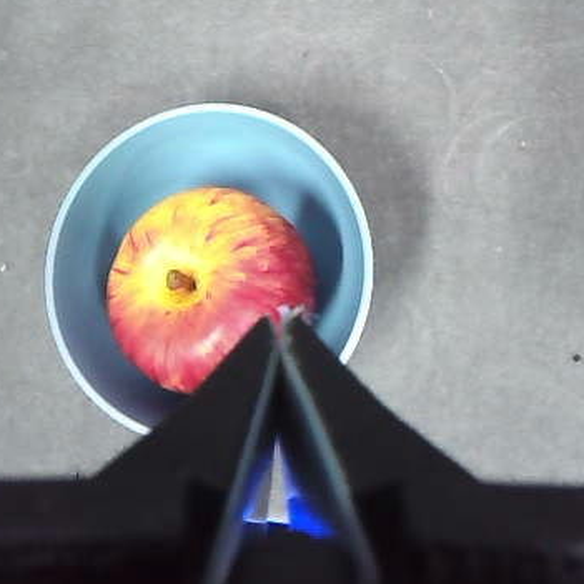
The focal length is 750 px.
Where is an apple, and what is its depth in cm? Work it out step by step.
Location: (212, 260)
Edges: (115, 335), (289, 223)
Size in the image = sqrt((289 - 115)**2 + (335 - 223)**2) = 207 px
Physical size ~ 7.2 cm
Distance = focal length * physical size / size in the image = 750 * 7.2 / 207 = 26.1 cm
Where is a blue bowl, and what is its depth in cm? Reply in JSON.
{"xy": [238, 147], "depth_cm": 30.3}
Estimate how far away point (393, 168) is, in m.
0.315
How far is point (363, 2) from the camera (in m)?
0.330
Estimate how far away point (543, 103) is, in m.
0.307
